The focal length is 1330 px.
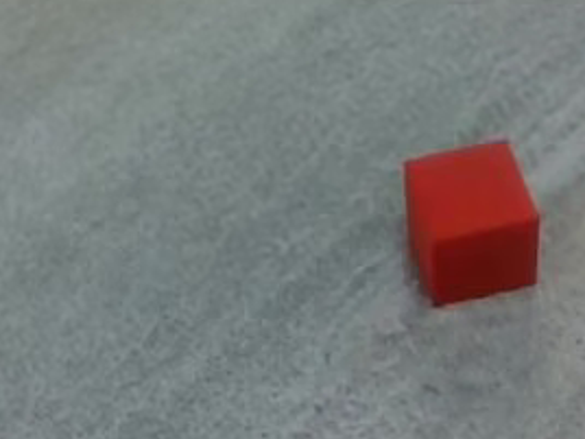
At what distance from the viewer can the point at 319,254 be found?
367 mm

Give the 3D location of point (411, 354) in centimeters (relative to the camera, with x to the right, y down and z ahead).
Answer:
(3.1, 3.5, 34.0)

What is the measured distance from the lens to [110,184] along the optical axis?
39.6 cm

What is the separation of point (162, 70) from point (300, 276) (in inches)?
3.87

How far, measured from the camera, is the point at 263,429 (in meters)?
0.329

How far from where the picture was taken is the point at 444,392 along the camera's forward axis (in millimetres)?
331

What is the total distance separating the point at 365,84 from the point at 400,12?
0.120 ft

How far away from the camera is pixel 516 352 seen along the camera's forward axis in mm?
338

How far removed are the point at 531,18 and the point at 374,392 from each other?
0.154m

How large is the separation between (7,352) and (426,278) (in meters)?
0.114

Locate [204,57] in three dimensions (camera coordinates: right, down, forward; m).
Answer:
(-0.028, -0.051, 0.427)

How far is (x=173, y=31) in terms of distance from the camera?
1.434 ft

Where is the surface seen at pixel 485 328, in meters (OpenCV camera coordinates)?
(0.050, 0.028, 0.344)

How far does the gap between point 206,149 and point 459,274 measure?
0.095m

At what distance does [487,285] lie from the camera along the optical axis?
348mm

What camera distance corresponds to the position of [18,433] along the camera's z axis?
13.42 inches

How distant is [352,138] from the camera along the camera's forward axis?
1.303ft

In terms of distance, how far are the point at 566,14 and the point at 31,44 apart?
17.2cm
